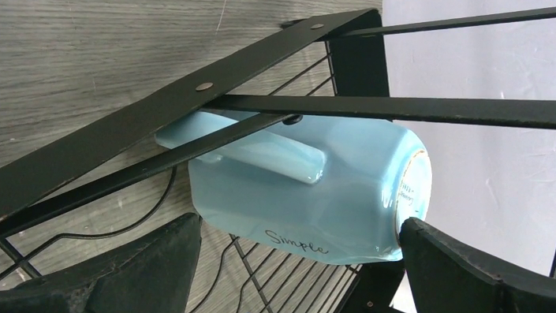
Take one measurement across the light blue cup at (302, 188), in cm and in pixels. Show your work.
Real size: about 11.4 cm
Opposite edges: (190, 182), (429, 195)
Apparent size = sqrt((429 - 190)^2 + (195 - 182)^2) = 239 px
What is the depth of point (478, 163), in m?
0.420
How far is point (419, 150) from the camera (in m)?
0.142
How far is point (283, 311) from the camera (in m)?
0.318
